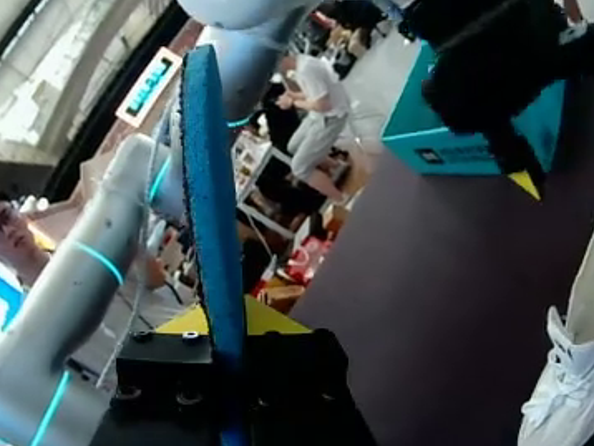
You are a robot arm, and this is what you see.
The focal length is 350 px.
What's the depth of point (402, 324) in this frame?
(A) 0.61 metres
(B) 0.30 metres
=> (A)
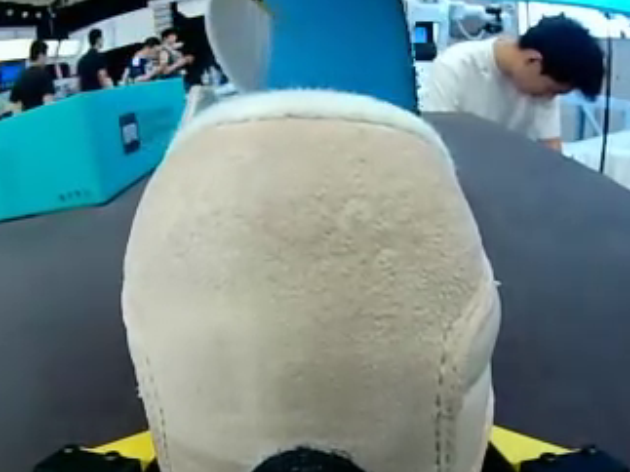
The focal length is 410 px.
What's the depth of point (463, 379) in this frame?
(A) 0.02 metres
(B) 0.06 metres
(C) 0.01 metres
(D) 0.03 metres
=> (B)
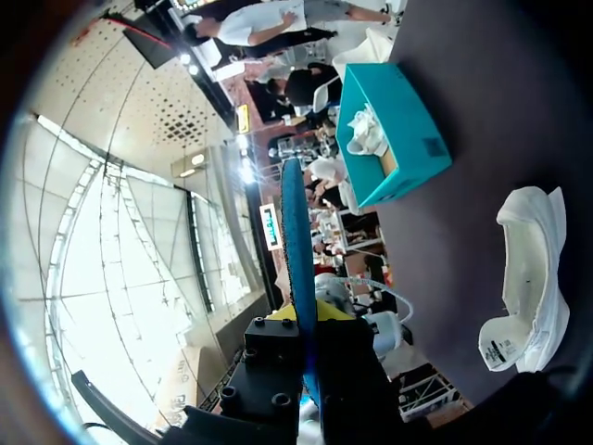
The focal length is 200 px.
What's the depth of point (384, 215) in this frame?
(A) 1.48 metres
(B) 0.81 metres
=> (B)
